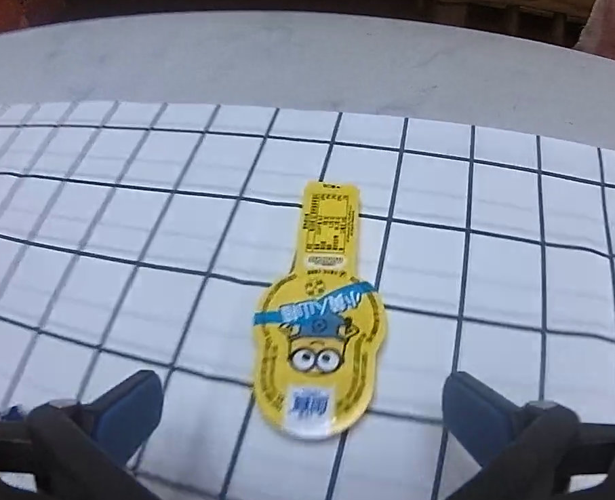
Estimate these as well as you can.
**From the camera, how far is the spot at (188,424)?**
18.4cm.

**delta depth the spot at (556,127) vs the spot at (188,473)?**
9.2cm.

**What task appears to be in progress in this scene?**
A gripper appears to be approaching an item lying on the cloth, possibly to pick it up.

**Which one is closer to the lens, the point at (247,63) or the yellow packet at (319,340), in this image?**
The yellow packet.

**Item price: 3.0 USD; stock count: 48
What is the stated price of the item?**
The stated price of the item is 3.0 USD.

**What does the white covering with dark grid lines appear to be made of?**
Fabric, or a similar thin sheet

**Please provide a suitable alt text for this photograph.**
A yellow package with a cartoon face lies on a white checked cloth between two dark gripper fingers.

